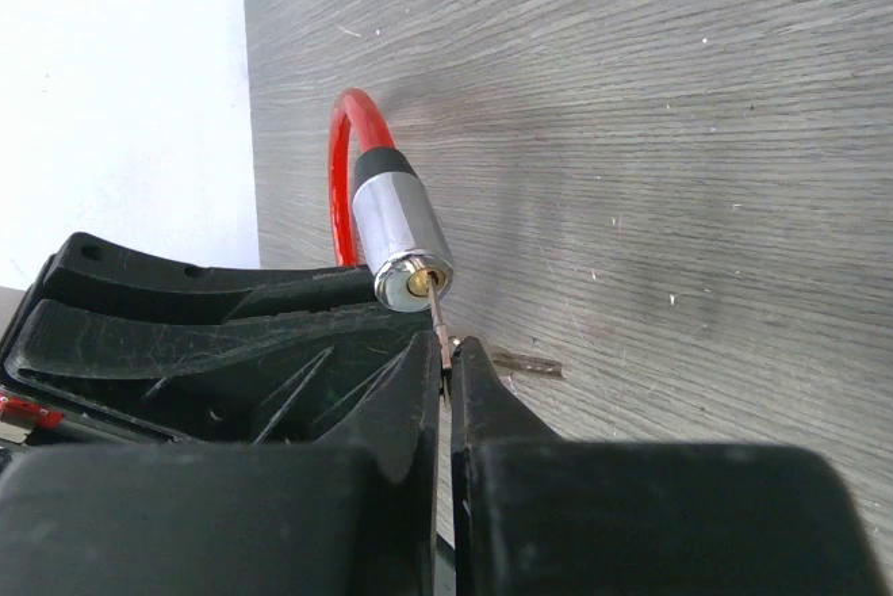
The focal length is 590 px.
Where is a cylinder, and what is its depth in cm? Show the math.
Pixel: (398, 224)
Edge pixels: (360, 240), (436, 217)
Size in pixels = sqrt((436 - 360)^2 + (240 - 217)^2) = 79 px
Actual size: about 2.4 cm
Depth = focal length * actual size / size in pixels = 590 * 2.4 / 79 = 17.9 cm
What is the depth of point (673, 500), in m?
0.033
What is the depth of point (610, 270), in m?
0.209
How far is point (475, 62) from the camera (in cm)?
26.3
